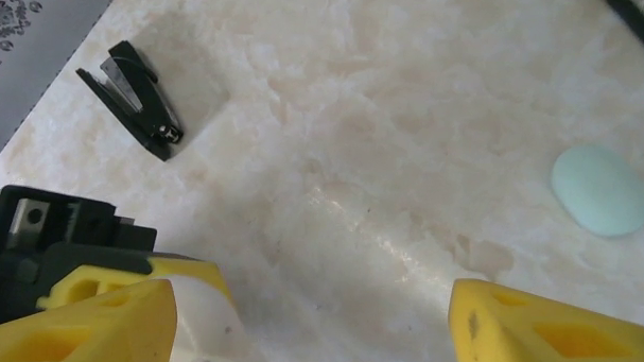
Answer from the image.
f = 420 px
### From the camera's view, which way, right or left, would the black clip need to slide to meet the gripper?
Right

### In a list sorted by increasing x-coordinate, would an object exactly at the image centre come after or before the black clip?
After

